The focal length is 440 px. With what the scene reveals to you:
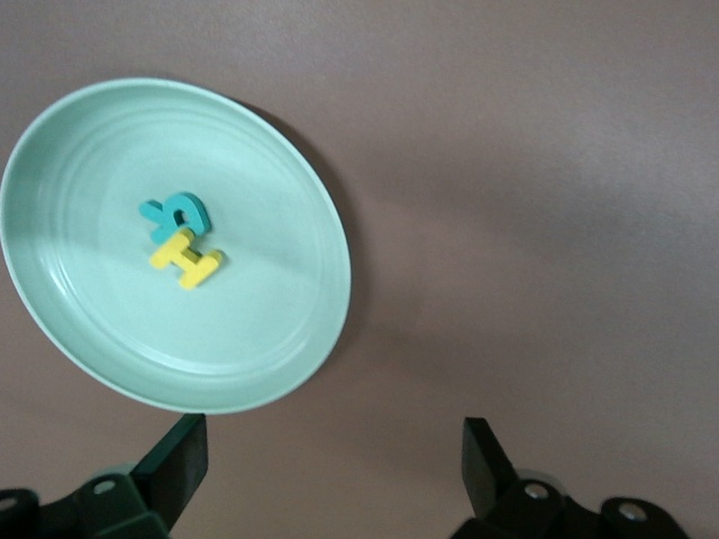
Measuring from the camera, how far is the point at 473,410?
0.300 m

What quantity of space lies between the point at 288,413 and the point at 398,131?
0.206 meters

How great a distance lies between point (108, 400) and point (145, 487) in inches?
9.60

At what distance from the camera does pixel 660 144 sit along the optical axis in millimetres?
229

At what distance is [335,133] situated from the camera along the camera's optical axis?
23.7 centimetres

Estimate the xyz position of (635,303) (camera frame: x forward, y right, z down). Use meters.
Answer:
(0.263, 0.166, 0.018)

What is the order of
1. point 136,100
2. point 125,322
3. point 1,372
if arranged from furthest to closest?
point 1,372 > point 125,322 > point 136,100

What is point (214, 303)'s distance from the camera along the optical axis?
0.906ft

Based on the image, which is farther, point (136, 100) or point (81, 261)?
point (81, 261)

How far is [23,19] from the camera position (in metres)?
0.225

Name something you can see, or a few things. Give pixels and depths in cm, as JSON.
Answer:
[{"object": "teal letter", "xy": [174, 213], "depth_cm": 24.9}, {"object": "yellow letter", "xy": [185, 258], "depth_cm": 25.6}, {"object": "mint plate", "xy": [281, 337], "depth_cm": 27.9}]

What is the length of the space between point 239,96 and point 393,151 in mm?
88

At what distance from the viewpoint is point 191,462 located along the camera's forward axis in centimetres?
13.8

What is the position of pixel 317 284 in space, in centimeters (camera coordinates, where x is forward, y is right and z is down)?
(26.2, -2.7, 0.6)

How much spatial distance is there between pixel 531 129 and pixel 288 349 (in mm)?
191

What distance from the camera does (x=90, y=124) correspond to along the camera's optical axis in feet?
0.754

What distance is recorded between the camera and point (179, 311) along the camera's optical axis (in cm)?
28.0

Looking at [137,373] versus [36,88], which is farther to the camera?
[137,373]
